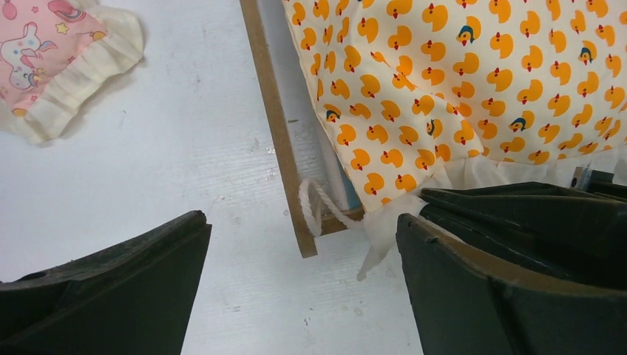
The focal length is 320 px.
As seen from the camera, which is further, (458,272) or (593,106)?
(593,106)

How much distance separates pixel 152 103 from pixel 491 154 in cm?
36.5

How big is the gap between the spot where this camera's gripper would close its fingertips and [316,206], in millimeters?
97

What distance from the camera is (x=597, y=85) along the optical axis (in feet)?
0.722

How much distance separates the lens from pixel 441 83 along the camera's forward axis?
234 millimetres

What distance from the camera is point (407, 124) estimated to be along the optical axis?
0.222 metres

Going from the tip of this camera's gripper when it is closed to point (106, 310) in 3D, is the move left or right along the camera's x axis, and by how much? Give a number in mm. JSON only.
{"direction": "left", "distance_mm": 45}

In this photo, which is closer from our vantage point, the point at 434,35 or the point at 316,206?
the point at 434,35

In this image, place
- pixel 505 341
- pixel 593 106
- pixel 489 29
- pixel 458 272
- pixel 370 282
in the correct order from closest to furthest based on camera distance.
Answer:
pixel 505 341 → pixel 458 272 → pixel 489 29 → pixel 593 106 → pixel 370 282

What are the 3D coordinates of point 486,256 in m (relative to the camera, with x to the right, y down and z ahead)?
(0.050, 0.021, 0.090)

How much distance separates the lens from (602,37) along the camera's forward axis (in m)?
0.222

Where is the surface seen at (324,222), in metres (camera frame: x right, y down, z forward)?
(0.010, 0.032, 0.249)

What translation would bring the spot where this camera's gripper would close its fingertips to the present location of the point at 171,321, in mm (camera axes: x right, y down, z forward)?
(-44, 32, -39)

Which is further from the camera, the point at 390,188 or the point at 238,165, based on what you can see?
the point at 238,165

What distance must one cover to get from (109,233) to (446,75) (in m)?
0.393

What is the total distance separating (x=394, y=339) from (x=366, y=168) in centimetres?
24.9

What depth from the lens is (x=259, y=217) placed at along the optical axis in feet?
1.248

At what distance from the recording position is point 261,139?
383mm

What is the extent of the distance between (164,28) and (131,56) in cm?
5.3

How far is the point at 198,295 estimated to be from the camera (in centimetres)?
37.6

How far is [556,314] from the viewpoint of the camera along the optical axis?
51mm

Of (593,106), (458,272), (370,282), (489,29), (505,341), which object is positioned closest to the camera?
(505,341)

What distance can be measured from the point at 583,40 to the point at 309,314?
356 mm

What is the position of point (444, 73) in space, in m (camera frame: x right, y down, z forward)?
(0.095, -0.077, 0.226)

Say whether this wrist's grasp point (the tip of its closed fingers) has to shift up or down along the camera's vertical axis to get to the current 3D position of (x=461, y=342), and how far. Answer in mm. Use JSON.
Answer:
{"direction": "down", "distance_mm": 25}

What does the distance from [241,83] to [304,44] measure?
14.9 centimetres

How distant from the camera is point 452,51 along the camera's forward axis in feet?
0.691
